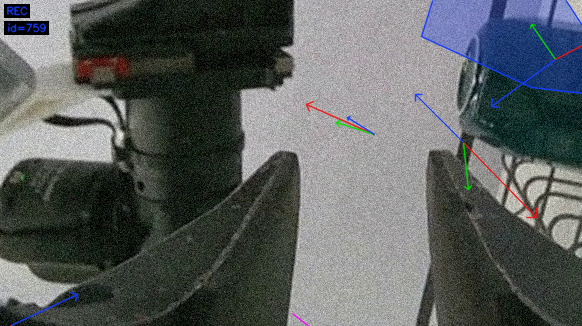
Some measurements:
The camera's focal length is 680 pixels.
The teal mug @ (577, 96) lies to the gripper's right.
